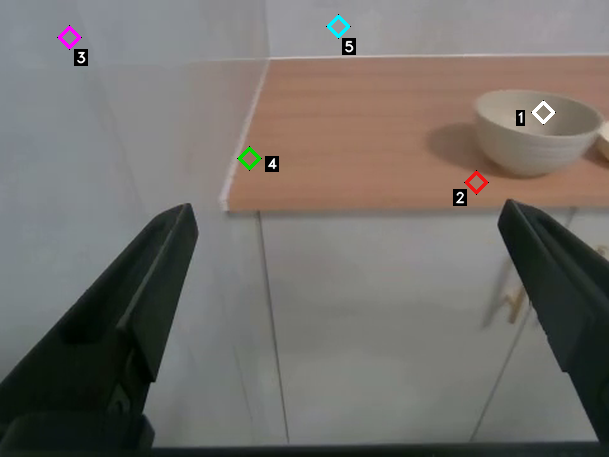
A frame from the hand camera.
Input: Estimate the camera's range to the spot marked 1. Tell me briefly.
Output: Approximately 535 mm.
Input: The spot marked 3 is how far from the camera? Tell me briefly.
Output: I'd estimate 211 mm.
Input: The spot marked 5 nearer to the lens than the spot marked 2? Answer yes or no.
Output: no
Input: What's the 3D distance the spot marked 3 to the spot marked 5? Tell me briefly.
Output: About 783 mm apart.
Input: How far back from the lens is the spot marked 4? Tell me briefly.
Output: Its depth is about 549 mm.
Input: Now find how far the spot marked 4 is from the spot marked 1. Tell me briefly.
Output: Looks like 395 mm.
